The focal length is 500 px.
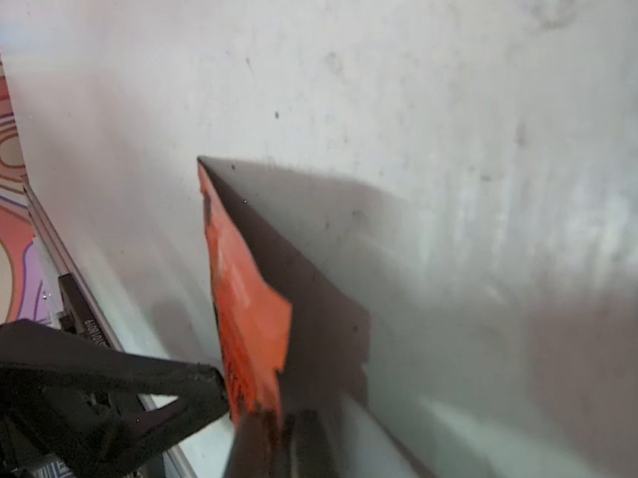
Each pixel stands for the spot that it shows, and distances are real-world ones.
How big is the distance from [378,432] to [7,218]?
59.9 centimetres

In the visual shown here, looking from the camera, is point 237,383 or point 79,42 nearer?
point 237,383

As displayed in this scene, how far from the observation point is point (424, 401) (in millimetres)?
95

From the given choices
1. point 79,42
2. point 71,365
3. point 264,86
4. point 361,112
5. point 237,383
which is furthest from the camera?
point 79,42

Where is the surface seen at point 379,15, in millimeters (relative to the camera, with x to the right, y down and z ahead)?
(9, -32, 71)

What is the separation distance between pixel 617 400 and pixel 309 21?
68 millimetres

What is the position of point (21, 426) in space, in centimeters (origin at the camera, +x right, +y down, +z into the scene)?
(-10.7, 6.1, 18.4)

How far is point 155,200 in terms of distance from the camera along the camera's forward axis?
18.7 centimetres

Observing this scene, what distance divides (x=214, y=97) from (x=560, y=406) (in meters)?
0.095

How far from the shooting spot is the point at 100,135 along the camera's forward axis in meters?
0.228

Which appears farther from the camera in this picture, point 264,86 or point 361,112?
point 264,86

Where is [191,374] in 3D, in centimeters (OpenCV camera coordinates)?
(-4.2, 3.9, 16.7)

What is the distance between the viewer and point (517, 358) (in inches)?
2.96

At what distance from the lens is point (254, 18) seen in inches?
3.84

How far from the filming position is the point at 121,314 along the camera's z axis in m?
0.295

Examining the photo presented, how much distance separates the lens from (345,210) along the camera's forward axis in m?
0.095

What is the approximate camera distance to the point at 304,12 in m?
0.084

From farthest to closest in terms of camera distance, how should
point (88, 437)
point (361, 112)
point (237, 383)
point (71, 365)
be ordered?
1. point (88, 437)
2. point (71, 365)
3. point (237, 383)
4. point (361, 112)

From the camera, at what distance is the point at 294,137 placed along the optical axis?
100 millimetres

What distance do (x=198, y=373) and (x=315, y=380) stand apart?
57 mm

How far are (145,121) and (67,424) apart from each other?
0.102 metres

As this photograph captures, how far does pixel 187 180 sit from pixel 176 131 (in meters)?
0.015

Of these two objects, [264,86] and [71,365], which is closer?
[264,86]
